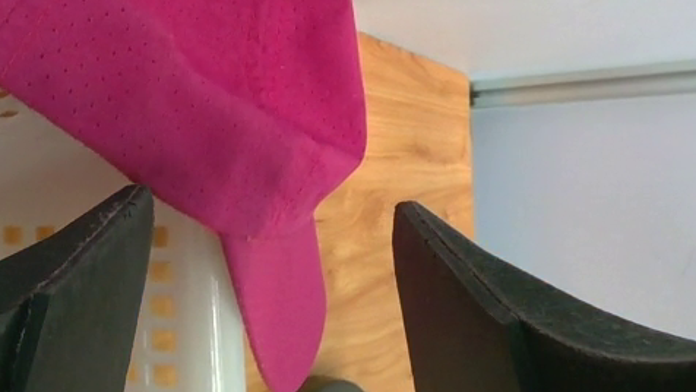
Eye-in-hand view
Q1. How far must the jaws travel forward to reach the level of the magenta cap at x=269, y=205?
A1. 1.6 centimetres.

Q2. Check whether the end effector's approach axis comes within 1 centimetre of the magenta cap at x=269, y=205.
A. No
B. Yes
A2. A.

